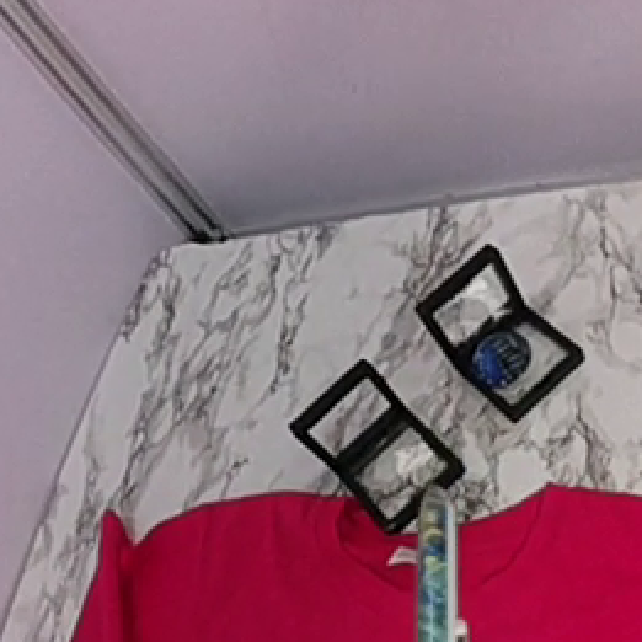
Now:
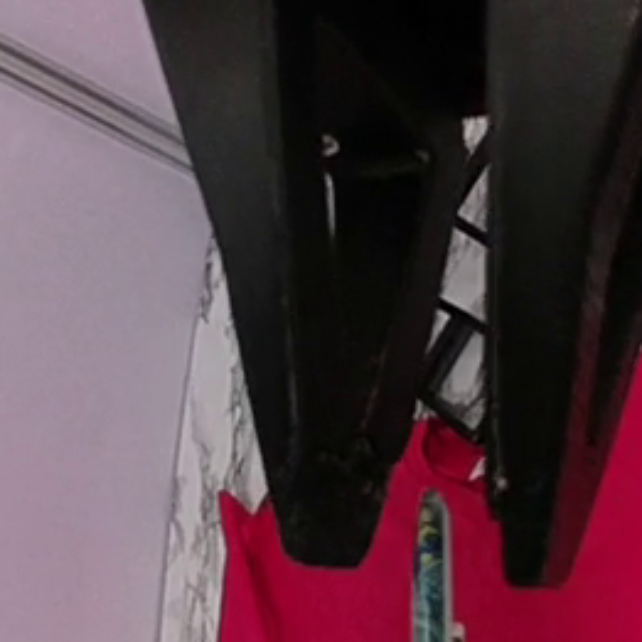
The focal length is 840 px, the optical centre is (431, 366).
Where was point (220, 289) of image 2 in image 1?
[151, 310]
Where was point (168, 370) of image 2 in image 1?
[76, 374]
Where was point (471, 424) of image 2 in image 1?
[388, 513]
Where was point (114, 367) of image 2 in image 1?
[27, 355]
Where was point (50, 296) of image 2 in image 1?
out of view
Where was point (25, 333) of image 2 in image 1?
out of view
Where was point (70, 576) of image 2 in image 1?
out of view
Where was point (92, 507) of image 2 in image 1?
out of view
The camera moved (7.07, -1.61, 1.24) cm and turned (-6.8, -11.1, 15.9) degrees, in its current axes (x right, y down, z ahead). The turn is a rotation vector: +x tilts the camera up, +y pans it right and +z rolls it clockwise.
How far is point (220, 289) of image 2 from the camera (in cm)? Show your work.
Match in image 1: (151, 310)
Lens distortion: too large to triangulate
Depth by eye ≈ 83.4 cm
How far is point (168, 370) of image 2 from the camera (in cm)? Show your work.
Match in image 1: (76, 374)
Lens distortion: too large to triangulate
Depth by eye ≈ 81.4 cm
